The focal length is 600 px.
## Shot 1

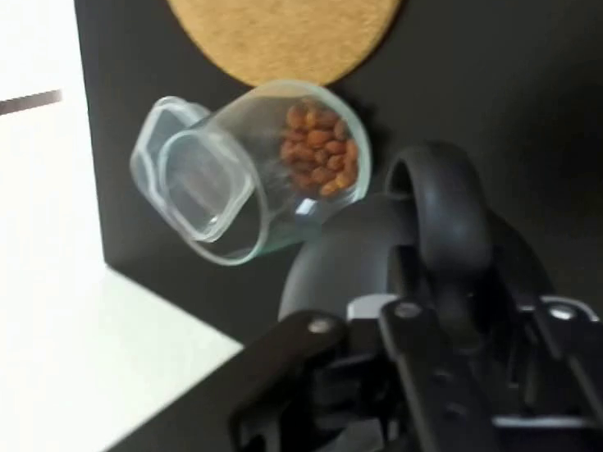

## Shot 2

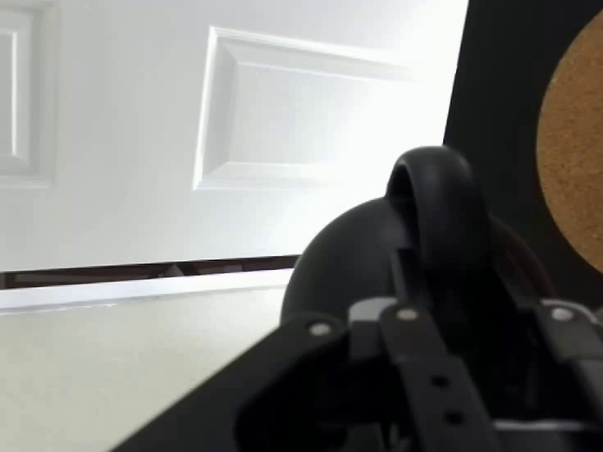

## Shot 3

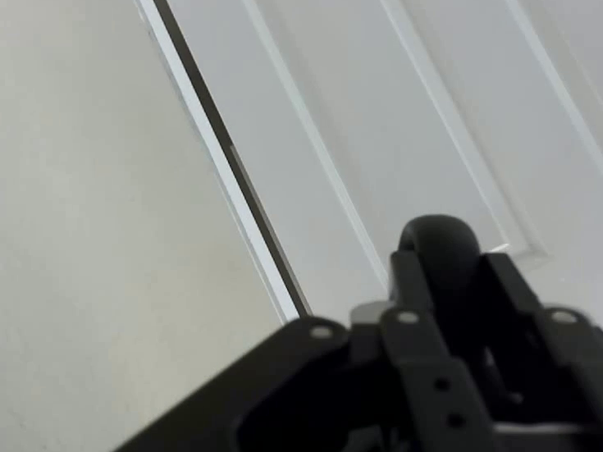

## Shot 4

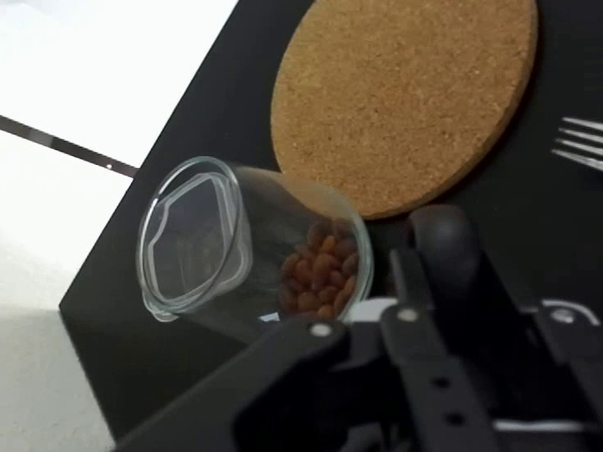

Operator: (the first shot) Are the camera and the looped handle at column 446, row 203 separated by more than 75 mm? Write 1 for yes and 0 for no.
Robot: 1
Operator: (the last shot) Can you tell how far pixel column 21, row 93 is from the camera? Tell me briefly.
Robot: About 872 mm from the camera.
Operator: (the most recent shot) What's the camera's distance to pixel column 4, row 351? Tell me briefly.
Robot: 492 mm from the camera.
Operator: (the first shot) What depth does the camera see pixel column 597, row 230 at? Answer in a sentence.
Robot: I'd estimate 303 mm.
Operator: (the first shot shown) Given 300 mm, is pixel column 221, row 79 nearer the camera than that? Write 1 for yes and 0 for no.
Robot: 0
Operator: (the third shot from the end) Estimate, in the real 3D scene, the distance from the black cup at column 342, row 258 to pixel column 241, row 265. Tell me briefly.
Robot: Somewhere around 797 mm.
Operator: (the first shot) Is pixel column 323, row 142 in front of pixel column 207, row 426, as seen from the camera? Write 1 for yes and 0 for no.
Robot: 0
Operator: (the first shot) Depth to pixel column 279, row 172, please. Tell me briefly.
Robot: About 351 mm.
